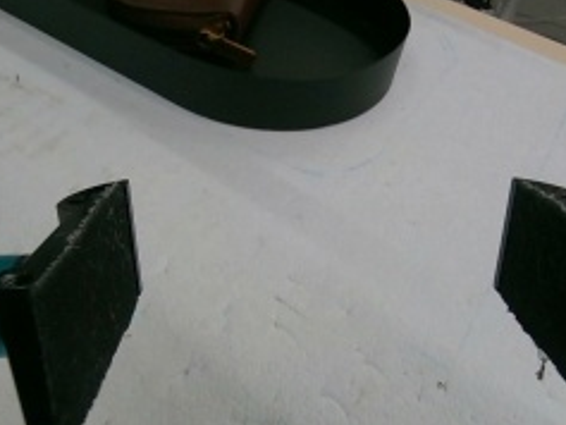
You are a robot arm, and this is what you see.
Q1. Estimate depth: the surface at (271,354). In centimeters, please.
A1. 17.4cm

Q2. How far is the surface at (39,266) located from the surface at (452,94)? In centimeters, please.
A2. 26.9cm

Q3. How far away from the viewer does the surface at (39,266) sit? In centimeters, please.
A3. 7.6cm

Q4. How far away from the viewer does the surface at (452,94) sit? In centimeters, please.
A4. 29.8cm

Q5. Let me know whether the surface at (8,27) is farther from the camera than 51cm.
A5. no

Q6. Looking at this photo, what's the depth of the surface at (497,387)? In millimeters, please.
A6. 176mm

